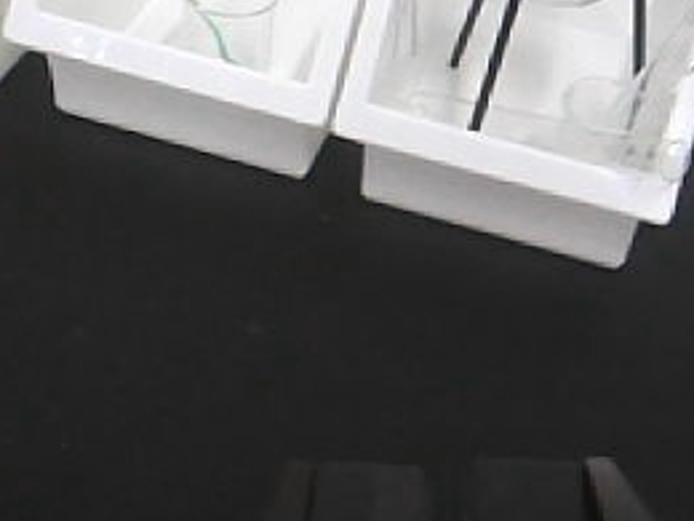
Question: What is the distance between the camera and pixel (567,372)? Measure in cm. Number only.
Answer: 56.6

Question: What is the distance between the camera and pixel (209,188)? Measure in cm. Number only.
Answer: 63.3

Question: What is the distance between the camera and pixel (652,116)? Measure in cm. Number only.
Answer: 58.9

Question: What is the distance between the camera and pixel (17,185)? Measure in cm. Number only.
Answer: 62.2

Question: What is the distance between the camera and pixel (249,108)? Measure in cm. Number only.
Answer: 61.5

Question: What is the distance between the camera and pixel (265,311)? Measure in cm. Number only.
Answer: 57.6

